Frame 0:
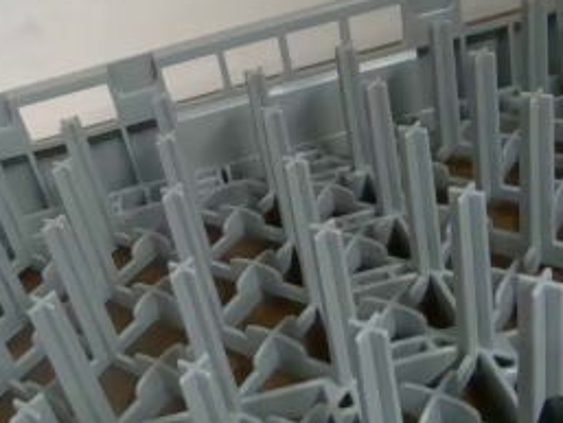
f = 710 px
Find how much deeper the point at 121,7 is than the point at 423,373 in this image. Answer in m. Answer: 0.260 m.
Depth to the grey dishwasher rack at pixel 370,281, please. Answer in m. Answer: 0.361 m.
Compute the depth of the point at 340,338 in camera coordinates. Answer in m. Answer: 0.288 m.
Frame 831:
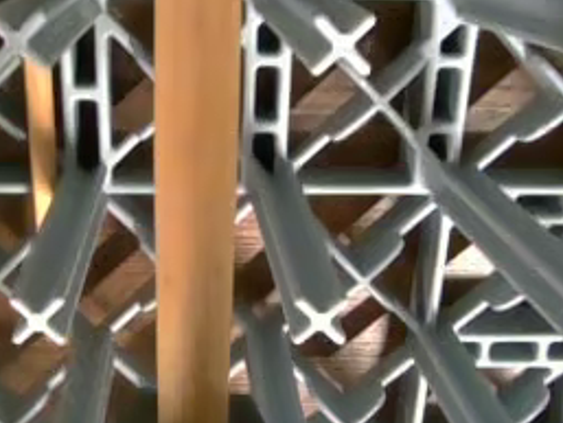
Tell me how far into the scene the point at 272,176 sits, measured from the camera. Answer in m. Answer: 0.197 m.
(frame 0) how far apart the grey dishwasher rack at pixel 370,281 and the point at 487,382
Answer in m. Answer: 0.081 m.
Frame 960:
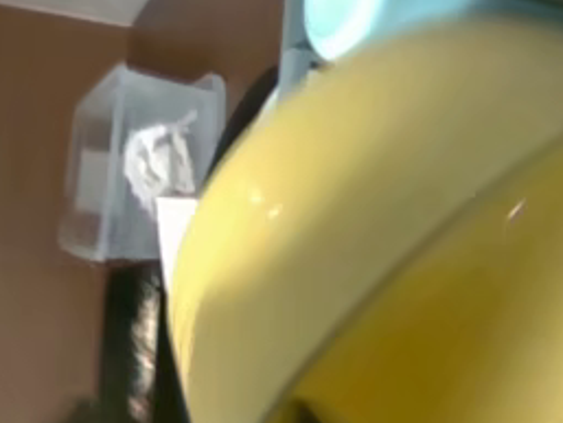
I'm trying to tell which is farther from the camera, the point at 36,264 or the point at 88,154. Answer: The point at 36,264.
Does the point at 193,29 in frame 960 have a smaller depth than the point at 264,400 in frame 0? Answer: No.
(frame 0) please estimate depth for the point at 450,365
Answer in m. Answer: 0.305 m.
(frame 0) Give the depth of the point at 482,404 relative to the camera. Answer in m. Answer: 0.293 m.
